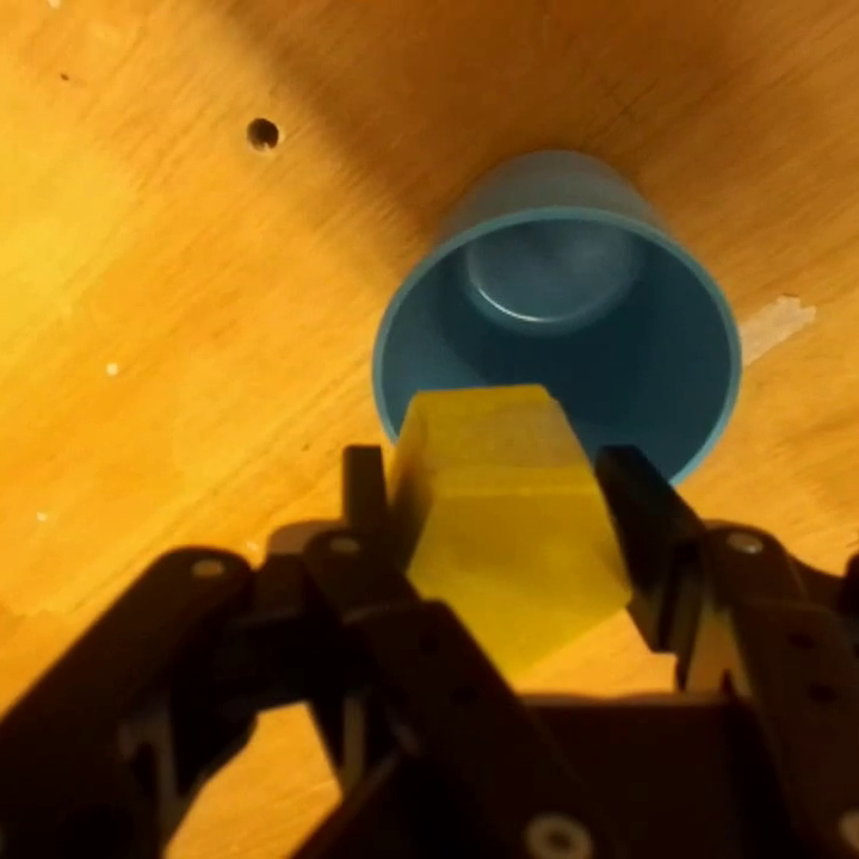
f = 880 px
- Is a gripper opening of 0.75 inches wide enough to fit around the yellow block seen at 499,508?
Options: No | Yes
- No
- Would a robot that picked up the blue cup and carried it to the yellow block seen at 499,508 need to move it farther from the camera or closer to the camera?
Options: closer | farther
- closer
- To land on the yellow block seen at 499,508, should the blue cup move up or down on screen?
Options: up | down
- down
